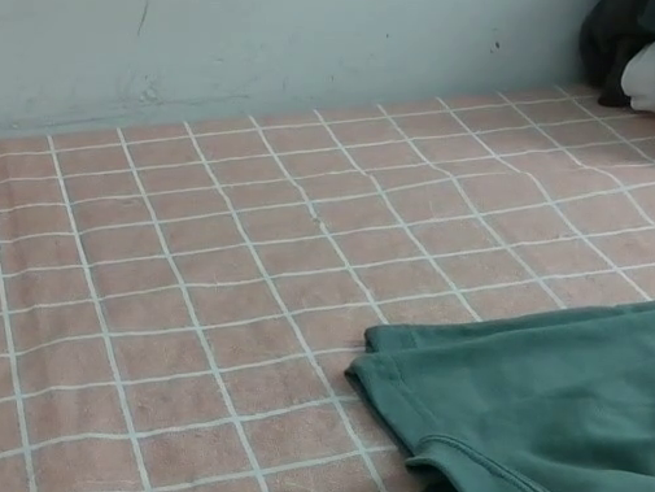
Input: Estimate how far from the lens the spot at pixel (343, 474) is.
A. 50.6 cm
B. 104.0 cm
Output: A
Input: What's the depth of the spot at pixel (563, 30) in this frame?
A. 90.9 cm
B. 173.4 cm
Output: A
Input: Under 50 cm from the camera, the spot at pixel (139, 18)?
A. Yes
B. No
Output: B
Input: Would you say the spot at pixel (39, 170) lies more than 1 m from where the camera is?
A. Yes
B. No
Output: B
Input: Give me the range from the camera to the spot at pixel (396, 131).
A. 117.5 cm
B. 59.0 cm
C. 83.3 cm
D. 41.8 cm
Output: C
